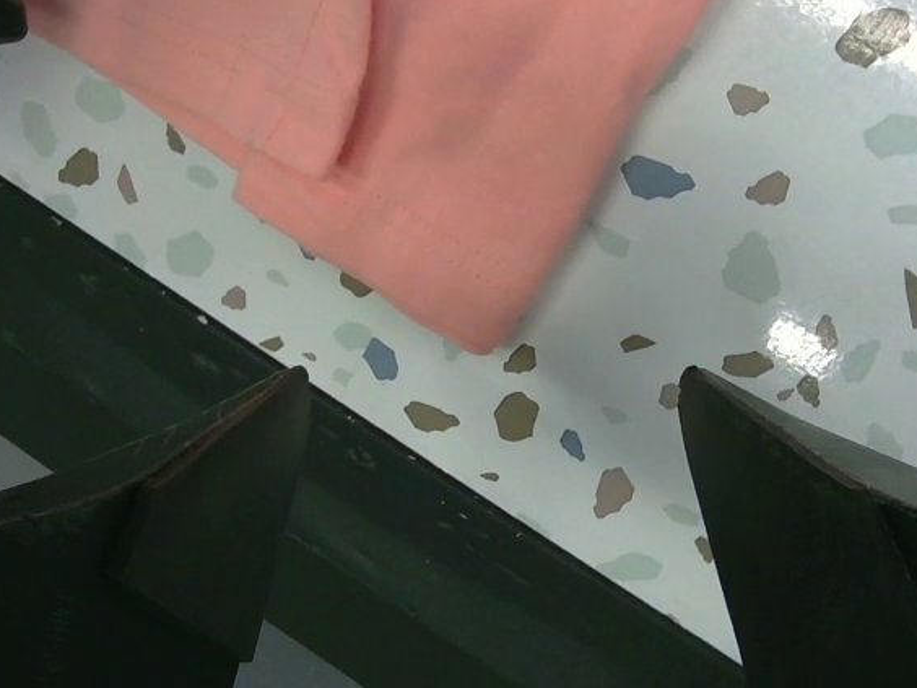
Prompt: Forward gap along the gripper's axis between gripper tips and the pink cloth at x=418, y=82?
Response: Approx. 0.085 meters.

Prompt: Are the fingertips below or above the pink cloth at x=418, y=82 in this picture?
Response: Below.

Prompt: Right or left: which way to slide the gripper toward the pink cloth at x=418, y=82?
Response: Left.

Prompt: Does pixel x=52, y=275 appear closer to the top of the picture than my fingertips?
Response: Yes.

